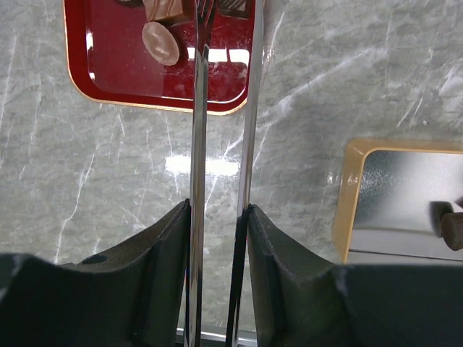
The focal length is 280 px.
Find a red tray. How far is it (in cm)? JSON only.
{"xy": [113, 70], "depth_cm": 26.2}
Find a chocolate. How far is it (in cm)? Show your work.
Pixel: (161, 45)
Edge pixels: (143, 27), (177, 60)
Size in the image = √((177 − 143)² + (60 − 27)²) = 47 px
Actual size ≈ 3.7 cm
Depth = focal length × actual size ÷ size in the image = 280 × 3.7 ÷ 47 = 22.0 cm
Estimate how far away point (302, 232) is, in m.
0.29
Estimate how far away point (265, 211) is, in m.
0.29
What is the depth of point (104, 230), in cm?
32.1
